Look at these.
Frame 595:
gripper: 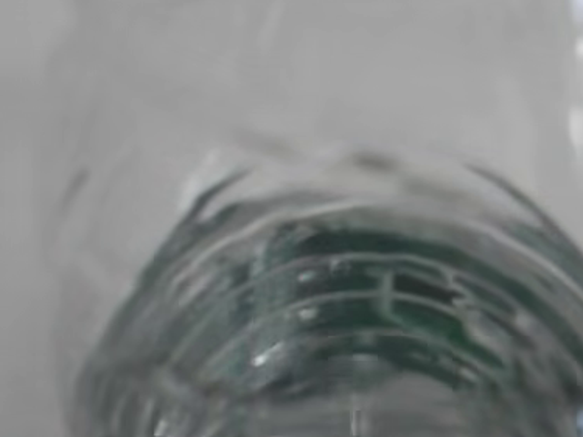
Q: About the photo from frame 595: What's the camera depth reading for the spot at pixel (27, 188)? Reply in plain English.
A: About 27 cm.
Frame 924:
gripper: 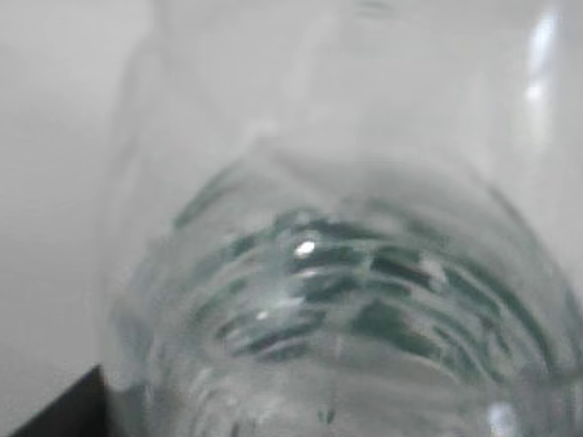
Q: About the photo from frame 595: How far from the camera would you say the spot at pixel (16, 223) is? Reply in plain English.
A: Approximately 26 cm.
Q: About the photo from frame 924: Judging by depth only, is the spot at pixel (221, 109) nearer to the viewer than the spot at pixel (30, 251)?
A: no
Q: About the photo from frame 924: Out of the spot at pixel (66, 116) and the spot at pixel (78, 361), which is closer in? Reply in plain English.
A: That's the spot at pixel (78, 361).
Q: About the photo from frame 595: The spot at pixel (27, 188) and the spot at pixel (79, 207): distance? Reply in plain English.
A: It's about 2 cm.
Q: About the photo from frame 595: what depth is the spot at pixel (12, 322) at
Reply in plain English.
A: 22 cm or so.
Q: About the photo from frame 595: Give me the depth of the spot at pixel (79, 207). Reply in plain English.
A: Somewhere near 26 cm.
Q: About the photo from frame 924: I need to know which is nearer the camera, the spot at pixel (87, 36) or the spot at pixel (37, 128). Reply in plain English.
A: The nearer one is the spot at pixel (37, 128).
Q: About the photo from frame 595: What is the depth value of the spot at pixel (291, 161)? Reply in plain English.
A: About 27 cm.
